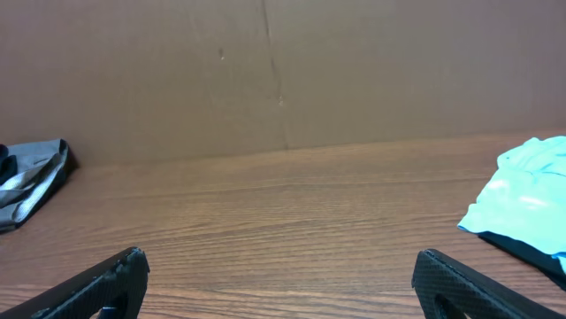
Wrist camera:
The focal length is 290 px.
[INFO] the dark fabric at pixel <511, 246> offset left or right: Right 9.6in
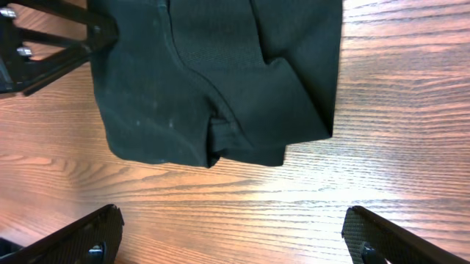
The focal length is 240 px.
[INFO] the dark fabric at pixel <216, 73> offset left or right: Left 0.6in
